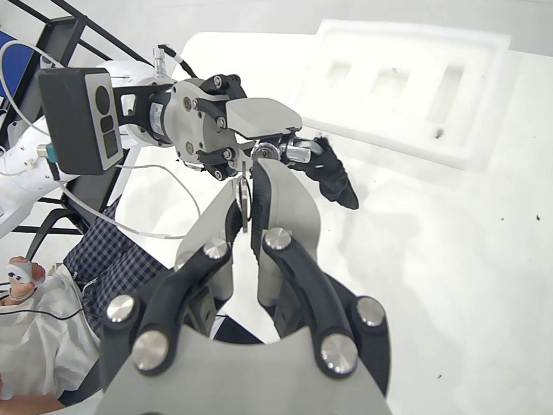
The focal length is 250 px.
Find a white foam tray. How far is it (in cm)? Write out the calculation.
Position in the image: (410, 89)
Opposite edges: (311, 55), (488, 103)
Apparent span = √((488 − 311)² + (103 − 55)²) = 183 px
Physical span ≈ 29.9 cm
Depth = focal length × physical span / apparent span = 250 × 29.9 / 183 = 40.8 cm
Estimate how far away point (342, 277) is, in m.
0.41
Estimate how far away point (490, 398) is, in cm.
28.8
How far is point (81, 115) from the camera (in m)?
0.16
